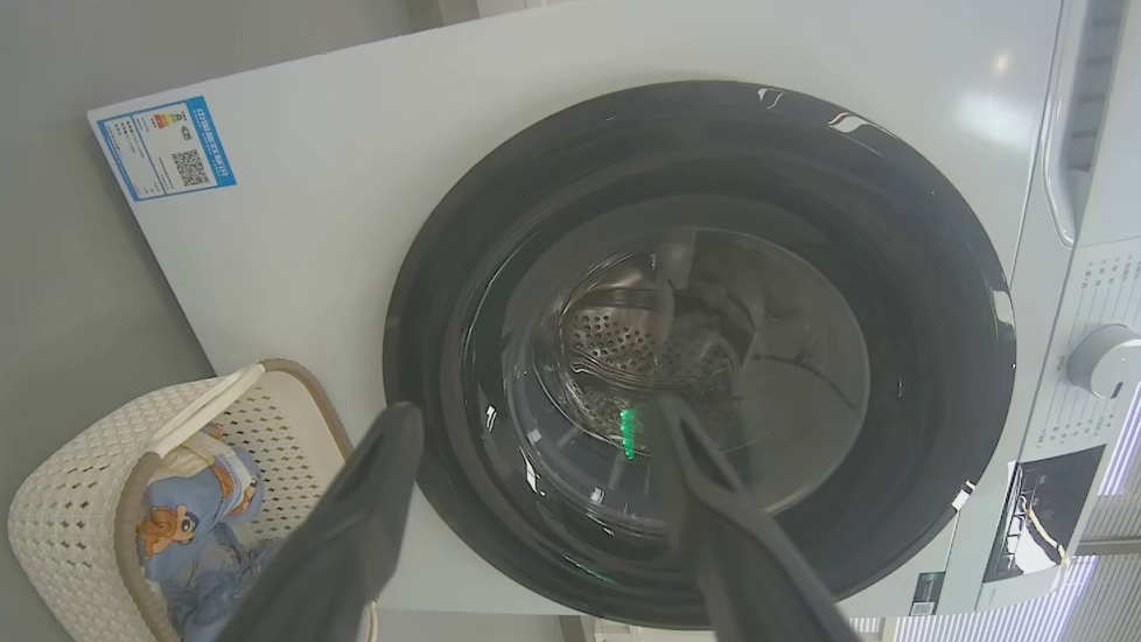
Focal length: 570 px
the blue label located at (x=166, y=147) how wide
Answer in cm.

6.7 cm

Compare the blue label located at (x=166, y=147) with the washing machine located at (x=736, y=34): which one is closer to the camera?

the washing machine

